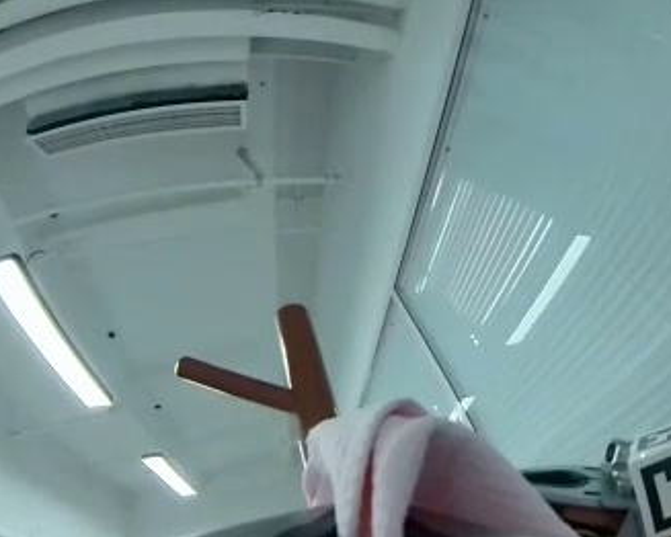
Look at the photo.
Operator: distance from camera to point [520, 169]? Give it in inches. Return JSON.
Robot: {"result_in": 24.1}
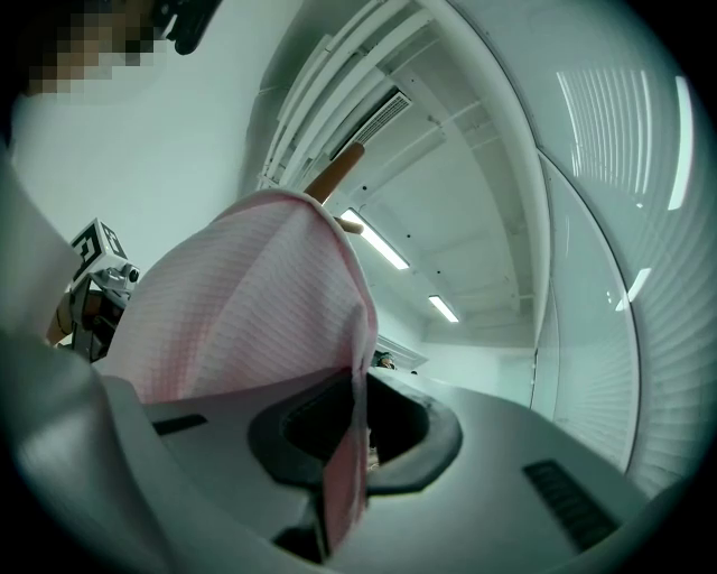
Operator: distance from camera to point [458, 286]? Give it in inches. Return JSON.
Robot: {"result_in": 119.4}
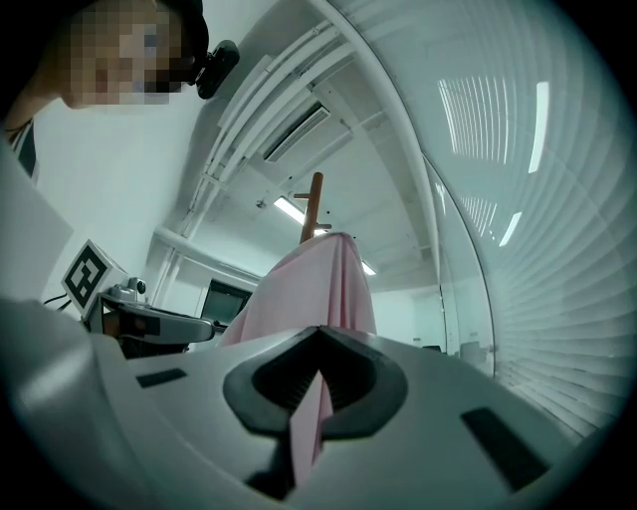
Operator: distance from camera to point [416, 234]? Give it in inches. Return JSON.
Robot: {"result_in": 119.2}
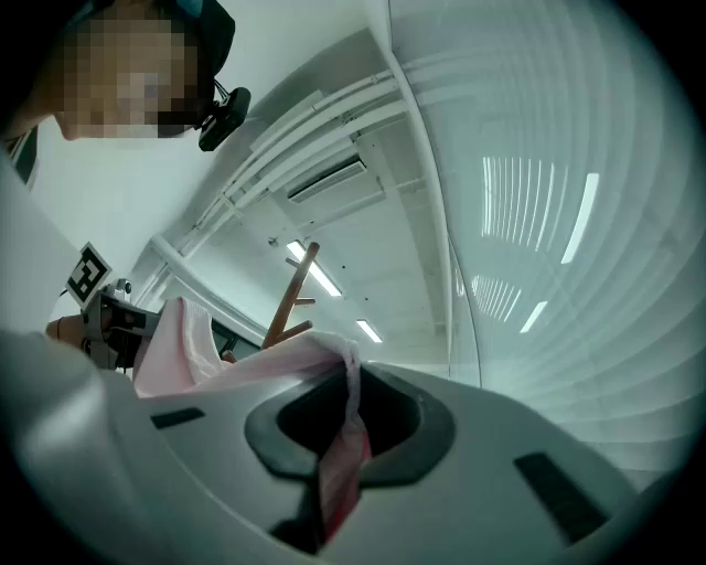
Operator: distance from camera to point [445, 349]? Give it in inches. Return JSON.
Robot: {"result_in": 141.7}
